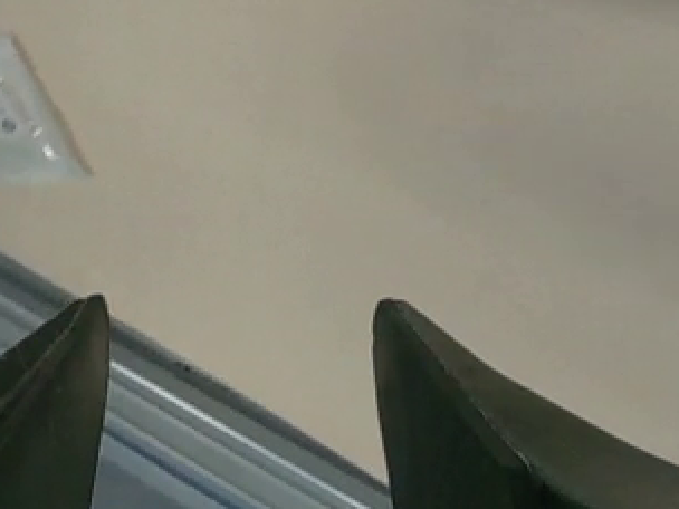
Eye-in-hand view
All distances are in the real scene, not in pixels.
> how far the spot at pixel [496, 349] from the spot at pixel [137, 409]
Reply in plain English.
Roughly 209 mm in a straight line.
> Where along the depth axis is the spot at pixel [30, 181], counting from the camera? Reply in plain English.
Roughly 331 mm.
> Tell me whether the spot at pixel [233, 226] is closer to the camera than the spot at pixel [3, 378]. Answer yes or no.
no
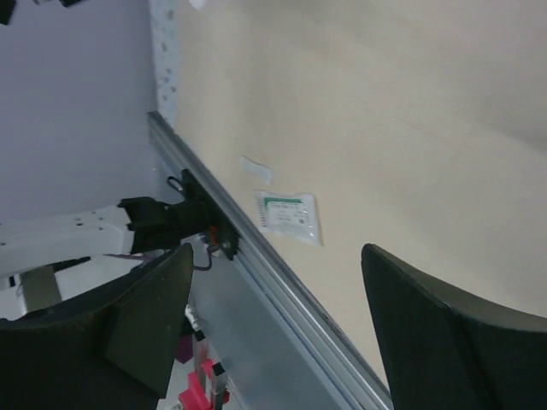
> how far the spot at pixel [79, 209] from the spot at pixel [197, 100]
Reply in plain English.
Roughly 470 mm in a straight line.
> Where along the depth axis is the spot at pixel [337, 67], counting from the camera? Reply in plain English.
Roughly 274 mm.
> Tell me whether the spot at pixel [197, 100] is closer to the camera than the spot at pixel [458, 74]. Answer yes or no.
no
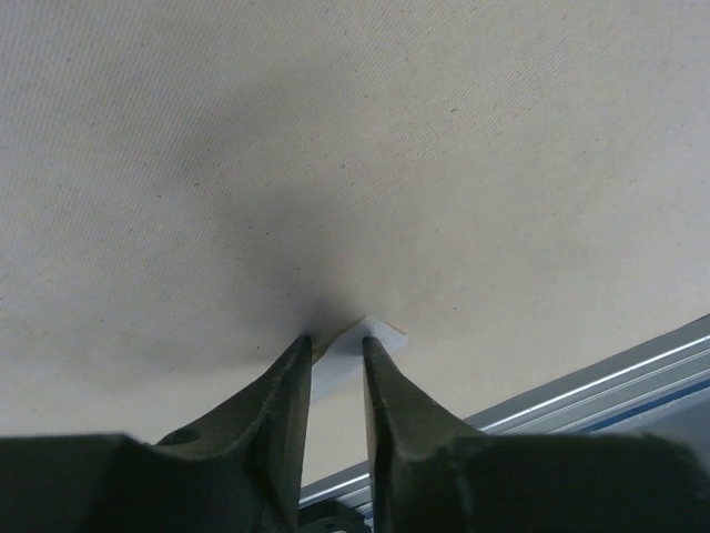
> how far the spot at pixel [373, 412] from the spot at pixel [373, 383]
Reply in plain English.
Roughly 17 mm in a straight line.
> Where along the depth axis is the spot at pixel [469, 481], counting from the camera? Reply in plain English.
Roughly 31 mm.
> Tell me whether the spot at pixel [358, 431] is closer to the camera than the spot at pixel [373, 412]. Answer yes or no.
no
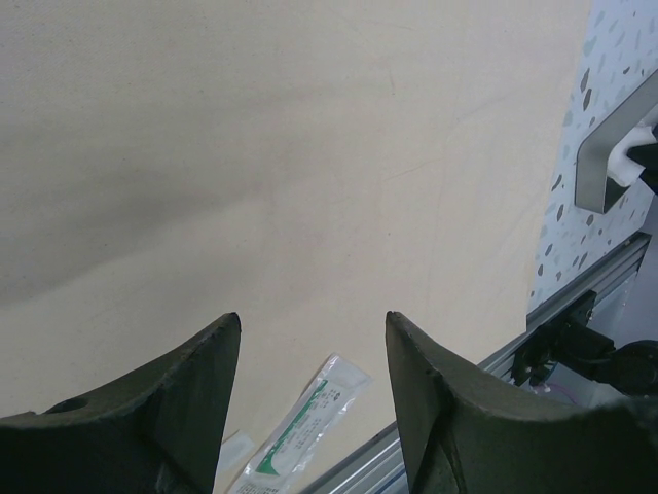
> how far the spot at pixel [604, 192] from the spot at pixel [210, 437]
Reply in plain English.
Roughly 458 mm in a straight line.
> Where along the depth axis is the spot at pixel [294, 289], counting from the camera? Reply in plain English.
Roughly 240 mm.
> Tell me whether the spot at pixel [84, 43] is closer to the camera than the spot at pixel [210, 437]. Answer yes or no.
no
